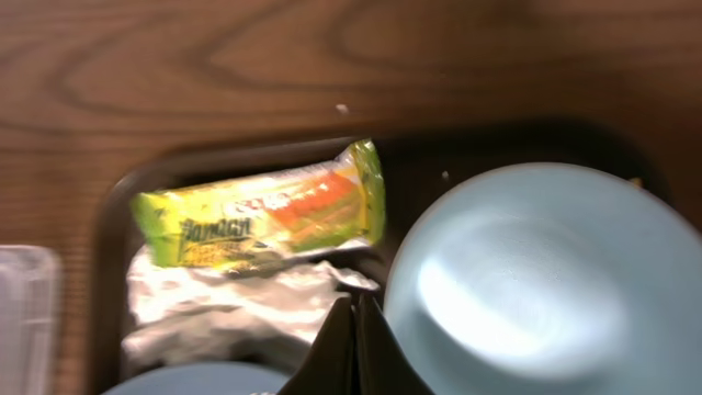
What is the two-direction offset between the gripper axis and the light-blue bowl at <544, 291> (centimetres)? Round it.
Move 9 cm to the right and 4 cm down.
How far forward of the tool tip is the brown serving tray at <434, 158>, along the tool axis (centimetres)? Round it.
11 cm in the pointing direction.
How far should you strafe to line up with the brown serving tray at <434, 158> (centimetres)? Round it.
Close to 5 cm to the right.
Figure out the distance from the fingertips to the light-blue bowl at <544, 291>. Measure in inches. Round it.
Close to 5 in.
